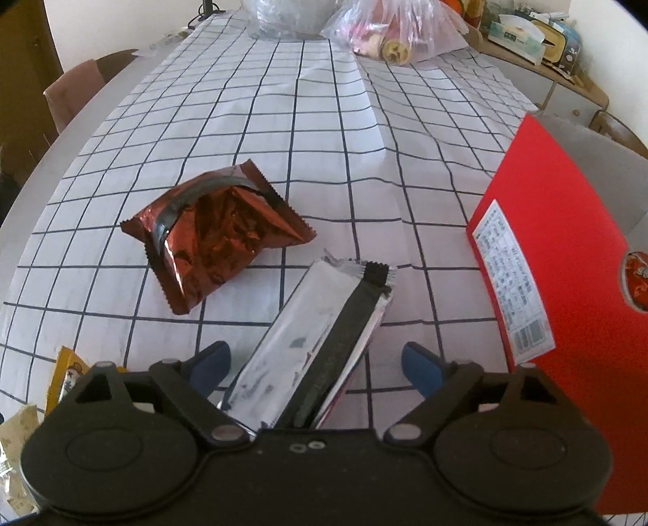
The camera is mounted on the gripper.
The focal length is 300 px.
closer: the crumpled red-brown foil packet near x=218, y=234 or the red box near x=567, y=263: the red box
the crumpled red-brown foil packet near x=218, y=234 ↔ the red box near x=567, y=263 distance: 17.7 centimetres
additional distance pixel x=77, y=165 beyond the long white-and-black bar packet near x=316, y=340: 10.3 centimetres
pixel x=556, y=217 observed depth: 11.2 centimetres
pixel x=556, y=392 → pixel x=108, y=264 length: 25.5 centimetres
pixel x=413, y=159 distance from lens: 24.2 centimetres
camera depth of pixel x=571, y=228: 10.3 centimetres
